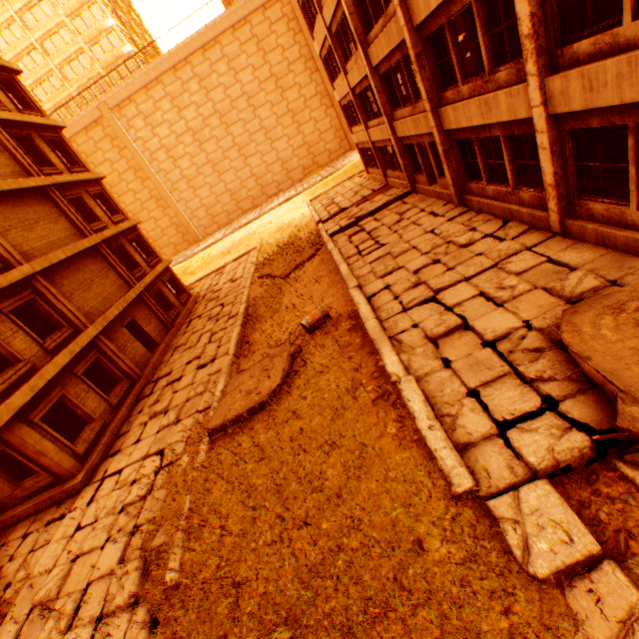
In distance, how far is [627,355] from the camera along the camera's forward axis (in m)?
4.26

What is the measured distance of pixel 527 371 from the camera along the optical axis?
208 inches

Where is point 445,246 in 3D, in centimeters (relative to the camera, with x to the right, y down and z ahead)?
(409, -238, 1035)

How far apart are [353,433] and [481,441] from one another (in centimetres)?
197

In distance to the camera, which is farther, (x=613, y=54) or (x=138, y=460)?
(x=138, y=460)

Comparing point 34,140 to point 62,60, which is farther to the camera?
point 62,60

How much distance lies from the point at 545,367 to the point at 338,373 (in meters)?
4.00

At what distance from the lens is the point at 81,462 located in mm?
10789

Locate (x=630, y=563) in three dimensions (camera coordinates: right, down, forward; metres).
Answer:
(3.17, 2.49, 3.26)

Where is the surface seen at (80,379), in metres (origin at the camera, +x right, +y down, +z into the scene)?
(-9.14, 2.31, 12.21)

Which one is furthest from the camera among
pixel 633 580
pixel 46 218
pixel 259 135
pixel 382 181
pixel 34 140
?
pixel 259 135

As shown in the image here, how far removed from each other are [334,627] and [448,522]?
201 centimetres

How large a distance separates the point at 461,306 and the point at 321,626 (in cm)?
647

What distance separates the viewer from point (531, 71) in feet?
21.0

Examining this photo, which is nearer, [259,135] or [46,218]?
[46,218]

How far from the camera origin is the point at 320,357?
8.70 meters

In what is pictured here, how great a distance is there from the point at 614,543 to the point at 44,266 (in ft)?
57.3

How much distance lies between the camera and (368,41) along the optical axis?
13406 millimetres

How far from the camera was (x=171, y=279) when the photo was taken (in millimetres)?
22281

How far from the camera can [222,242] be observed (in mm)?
34750

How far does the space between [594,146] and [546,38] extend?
5.92 metres

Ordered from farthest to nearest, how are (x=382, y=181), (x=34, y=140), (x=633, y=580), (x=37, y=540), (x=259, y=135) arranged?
(x=259, y=135) > (x=382, y=181) > (x=34, y=140) > (x=37, y=540) > (x=633, y=580)

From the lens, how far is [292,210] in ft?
101
